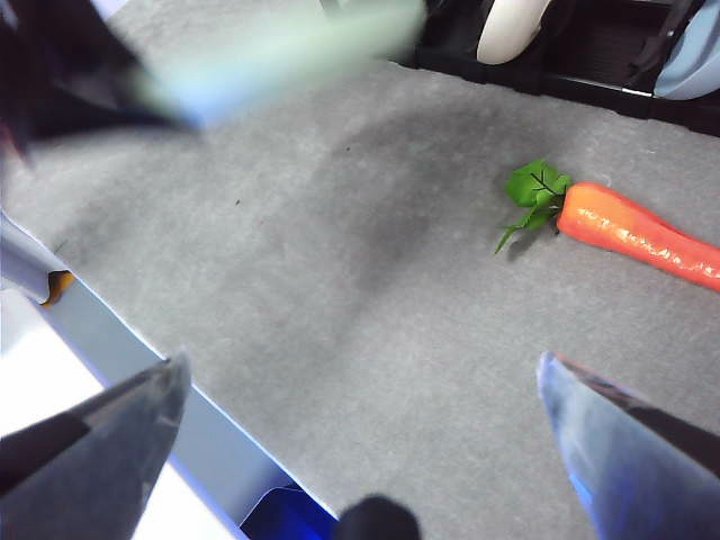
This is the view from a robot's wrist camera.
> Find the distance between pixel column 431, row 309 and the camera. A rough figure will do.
That's 0.38 metres.
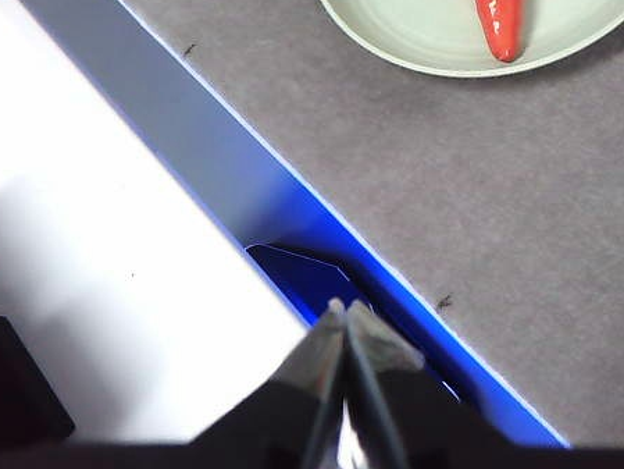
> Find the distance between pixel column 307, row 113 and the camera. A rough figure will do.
That's 0.35 metres.
